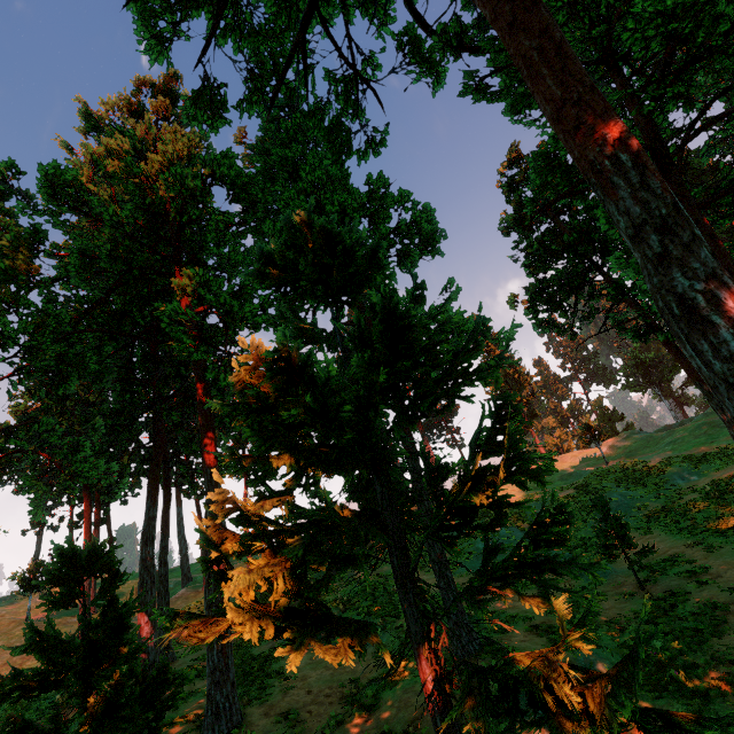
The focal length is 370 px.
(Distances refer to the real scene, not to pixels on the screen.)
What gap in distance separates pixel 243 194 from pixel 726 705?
2027 centimetres

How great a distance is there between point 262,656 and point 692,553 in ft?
64.8

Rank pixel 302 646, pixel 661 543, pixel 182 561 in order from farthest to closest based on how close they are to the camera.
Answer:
pixel 182 561
pixel 661 543
pixel 302 646

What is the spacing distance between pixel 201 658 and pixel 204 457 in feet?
42.3

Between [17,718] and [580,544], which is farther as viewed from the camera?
[580,544]

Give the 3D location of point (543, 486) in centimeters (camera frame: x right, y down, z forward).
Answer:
(250, 170, 522)

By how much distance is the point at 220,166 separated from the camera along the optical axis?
14242mm

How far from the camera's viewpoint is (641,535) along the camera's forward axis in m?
20.2

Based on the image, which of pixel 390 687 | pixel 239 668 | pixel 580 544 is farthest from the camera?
pixel 580 544

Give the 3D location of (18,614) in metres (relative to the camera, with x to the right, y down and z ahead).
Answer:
(-39.27, 27.88, 41.41)

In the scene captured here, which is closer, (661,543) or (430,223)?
(430,223)

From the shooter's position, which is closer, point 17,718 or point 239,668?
point 17,718

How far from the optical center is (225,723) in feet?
35.7

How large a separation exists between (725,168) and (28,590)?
184 ft

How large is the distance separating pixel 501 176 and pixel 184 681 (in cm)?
2979

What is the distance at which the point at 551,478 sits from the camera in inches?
1484

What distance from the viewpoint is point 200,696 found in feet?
46.1

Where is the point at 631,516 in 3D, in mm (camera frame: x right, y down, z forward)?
(16353, 9259, 22703)

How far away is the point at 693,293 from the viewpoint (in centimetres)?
439

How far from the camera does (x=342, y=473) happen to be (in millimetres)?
5016

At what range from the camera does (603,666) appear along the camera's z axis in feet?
33.0

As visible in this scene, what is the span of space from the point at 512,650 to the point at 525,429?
4459 centimetres

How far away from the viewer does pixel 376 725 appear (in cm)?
953
